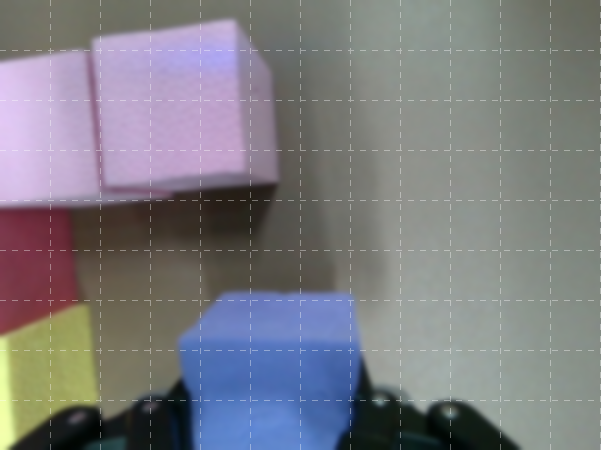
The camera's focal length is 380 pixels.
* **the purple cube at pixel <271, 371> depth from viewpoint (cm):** 11.4
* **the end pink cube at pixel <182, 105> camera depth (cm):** 14.8
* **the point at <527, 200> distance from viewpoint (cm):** 18.9
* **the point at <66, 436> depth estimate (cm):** 9.7
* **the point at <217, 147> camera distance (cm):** 14.5
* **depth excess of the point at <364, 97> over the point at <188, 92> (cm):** 5.1
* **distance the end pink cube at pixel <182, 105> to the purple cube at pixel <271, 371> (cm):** 10.4
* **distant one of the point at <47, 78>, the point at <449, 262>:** point at <449, 262>
